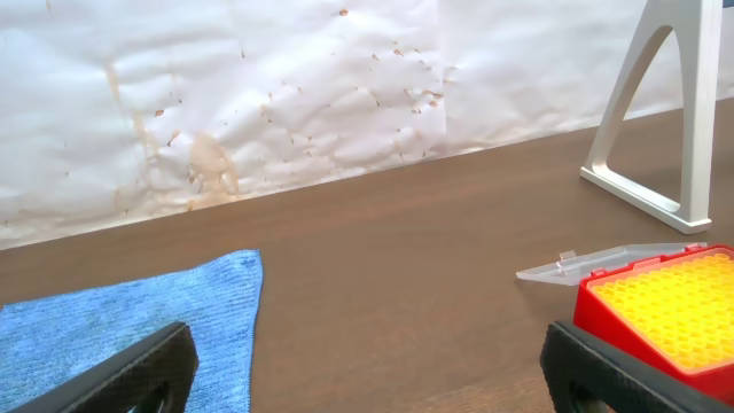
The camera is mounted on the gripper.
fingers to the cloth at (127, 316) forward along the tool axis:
20 centimetres
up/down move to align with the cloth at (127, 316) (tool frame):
20 centimetres down
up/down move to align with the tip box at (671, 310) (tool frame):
9 centimetres down
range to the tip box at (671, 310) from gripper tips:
24 centimetres
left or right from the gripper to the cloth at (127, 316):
left
